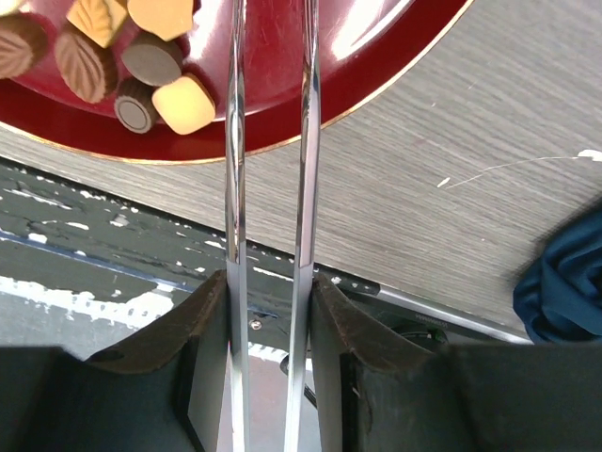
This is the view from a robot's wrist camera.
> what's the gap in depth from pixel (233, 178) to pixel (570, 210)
158 mm
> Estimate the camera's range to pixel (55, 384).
37 mm
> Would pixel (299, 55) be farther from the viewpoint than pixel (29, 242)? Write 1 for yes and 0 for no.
0
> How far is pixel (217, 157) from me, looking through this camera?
207 mm
